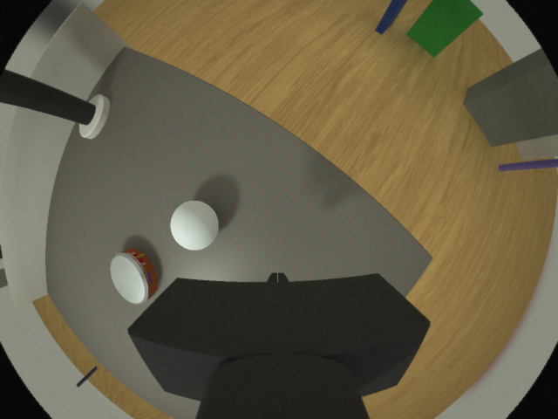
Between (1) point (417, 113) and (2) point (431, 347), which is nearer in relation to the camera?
(1) point (417, 113)

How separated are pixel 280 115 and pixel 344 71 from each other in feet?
1.509

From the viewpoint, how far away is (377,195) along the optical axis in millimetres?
841

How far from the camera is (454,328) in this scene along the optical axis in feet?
2.913

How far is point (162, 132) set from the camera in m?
0.227

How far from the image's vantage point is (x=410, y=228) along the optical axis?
847mm

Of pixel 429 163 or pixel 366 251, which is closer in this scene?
pixel 366 251

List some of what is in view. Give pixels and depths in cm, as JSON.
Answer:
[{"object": "ball", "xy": [194, 225], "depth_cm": 17.9}, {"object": "can", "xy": [133, 276], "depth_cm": 20.6}]

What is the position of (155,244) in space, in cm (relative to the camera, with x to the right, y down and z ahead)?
(-18.0, 5.2, 23.8)

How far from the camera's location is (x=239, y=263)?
0.236m

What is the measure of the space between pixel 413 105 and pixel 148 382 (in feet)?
5.329

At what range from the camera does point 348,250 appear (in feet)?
0.760

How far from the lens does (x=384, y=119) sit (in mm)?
814

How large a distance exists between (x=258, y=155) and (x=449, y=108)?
4.667 feet

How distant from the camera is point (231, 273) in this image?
9.33 inches

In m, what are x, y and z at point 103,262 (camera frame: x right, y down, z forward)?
(-0.331, 0.099, 0.244)

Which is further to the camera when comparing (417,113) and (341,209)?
(417,113)

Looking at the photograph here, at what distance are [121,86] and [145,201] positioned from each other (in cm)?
24.2
